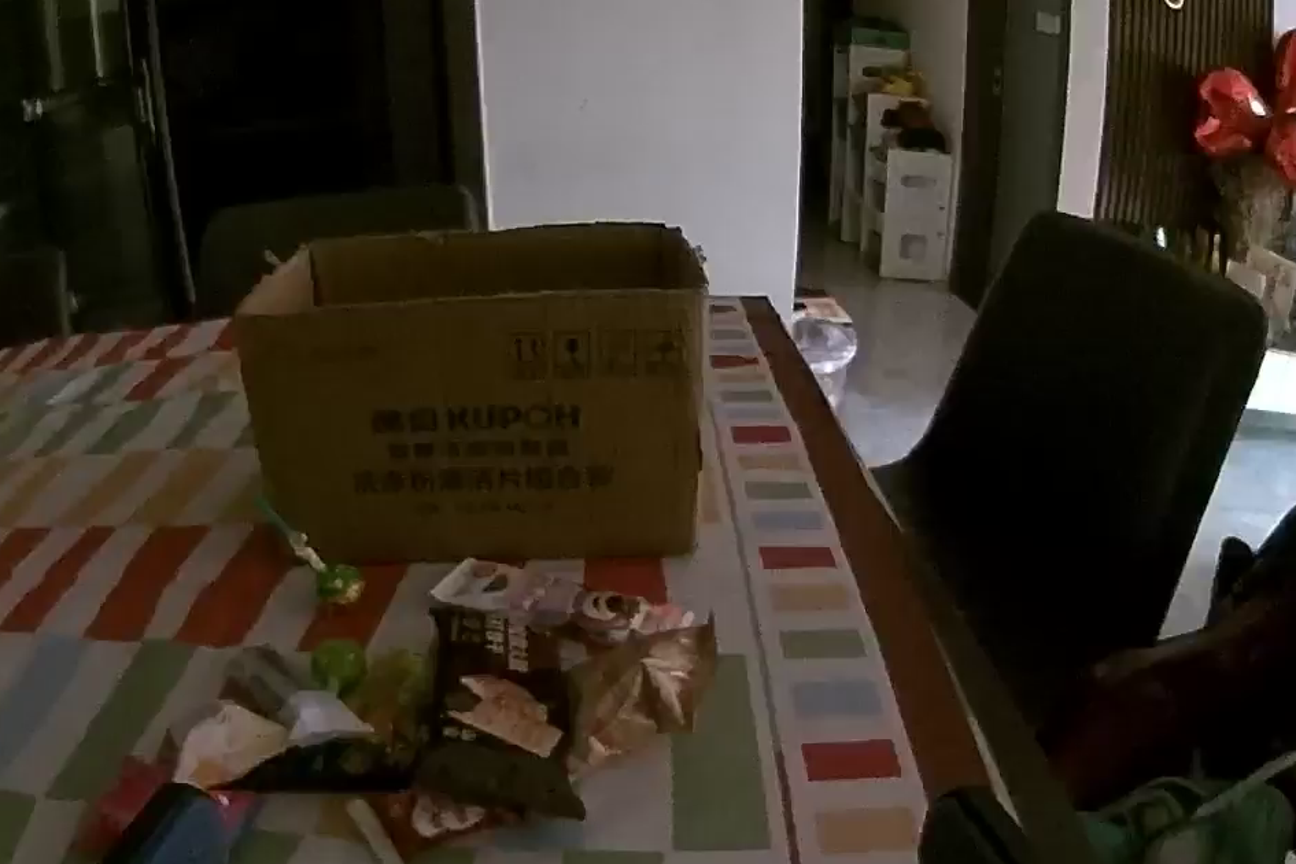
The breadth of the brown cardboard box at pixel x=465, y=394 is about 22.6 centimetres.
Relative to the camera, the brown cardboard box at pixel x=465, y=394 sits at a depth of 40.1 centimetres.
